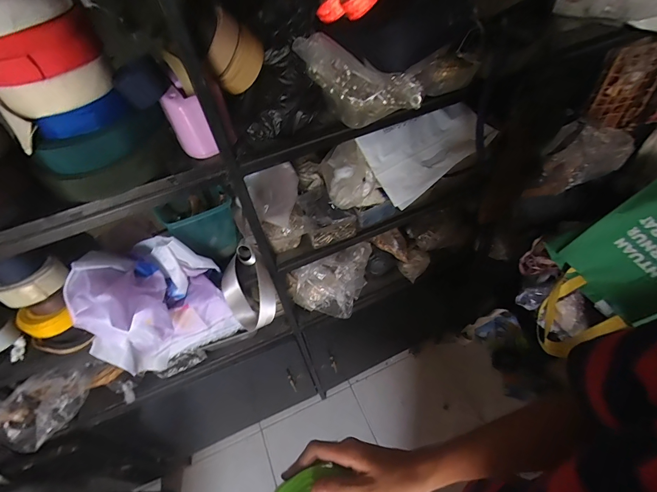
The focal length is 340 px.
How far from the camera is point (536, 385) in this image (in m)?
1.244

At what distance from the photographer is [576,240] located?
96.7 centimetres

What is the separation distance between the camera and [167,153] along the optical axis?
49.4 cm

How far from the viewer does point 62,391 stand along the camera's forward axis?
0.692 meters

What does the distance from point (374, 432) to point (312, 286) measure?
80.4cm

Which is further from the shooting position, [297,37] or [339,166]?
[339,166]

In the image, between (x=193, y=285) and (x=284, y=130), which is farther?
(x=193, y=285)

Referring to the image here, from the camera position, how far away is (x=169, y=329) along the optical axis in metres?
0.629

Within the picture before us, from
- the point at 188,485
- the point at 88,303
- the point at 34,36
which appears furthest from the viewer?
the point at 188,485

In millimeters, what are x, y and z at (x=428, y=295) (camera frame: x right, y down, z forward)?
(424, 211, 1429)

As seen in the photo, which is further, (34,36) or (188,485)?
(188,485)

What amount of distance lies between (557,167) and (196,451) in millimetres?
1552

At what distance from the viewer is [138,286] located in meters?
0.607

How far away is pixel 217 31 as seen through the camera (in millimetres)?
431

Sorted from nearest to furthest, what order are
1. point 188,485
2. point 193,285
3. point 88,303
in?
1. point 88,303
2. point 193,285
3. point 188,485

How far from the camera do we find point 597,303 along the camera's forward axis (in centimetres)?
93.8

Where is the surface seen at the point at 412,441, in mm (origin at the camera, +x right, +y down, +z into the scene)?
(322, 749, 1292)

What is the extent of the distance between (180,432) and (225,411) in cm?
17.6

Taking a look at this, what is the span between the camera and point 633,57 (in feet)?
2.371

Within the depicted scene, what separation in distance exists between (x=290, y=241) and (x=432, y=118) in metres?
0.396

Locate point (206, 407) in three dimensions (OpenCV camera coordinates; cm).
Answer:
(-48.4, 64.4, 134.5)

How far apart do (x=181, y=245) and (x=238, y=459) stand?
1.081 metres

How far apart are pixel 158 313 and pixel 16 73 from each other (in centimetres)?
40.2
